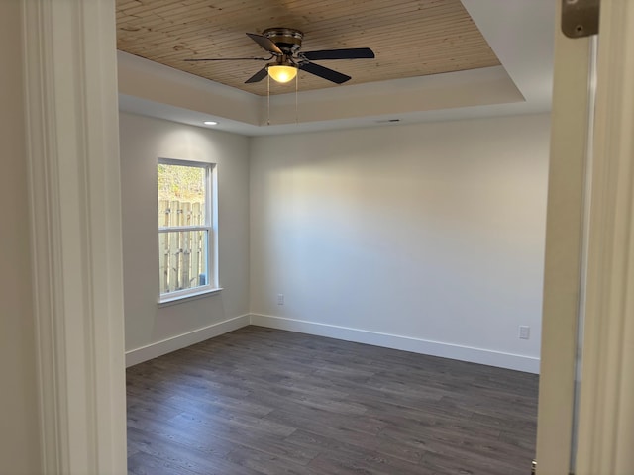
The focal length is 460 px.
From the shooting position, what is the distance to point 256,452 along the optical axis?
2936 mm

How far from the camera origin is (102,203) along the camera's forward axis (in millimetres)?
881

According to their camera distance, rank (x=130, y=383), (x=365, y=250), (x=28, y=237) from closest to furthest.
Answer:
(x=28, y=237) → (x=130, y=383) → (x=365, y=250)

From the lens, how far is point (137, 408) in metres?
3.55

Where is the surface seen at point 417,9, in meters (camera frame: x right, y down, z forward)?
(0.59, -1.33, 2.71)

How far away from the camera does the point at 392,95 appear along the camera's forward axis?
4.30m

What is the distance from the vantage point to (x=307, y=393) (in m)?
3.86

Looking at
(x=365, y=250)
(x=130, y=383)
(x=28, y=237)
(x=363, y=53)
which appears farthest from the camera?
(x=365, y=250)

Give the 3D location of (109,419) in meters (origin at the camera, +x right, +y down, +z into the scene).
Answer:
(-0.41, 0.36, 0.93)

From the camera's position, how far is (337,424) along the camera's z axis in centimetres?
333

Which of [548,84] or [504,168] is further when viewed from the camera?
[504,168]

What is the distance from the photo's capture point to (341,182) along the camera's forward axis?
523cm

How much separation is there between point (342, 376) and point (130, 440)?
1.88 meters

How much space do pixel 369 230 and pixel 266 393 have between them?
2.10 m

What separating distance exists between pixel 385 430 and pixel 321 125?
308cm

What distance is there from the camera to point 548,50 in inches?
101

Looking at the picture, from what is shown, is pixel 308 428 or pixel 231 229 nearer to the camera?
pixel 308 428

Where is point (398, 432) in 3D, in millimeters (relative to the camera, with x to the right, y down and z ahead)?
(564, 1349, 3201)

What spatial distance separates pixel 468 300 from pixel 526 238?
82 cm

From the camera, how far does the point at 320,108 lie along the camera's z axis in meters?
4.69

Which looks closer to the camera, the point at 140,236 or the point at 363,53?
the point at 363,53

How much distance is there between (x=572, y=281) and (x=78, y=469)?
3.01 feet

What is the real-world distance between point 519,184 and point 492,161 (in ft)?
1.07
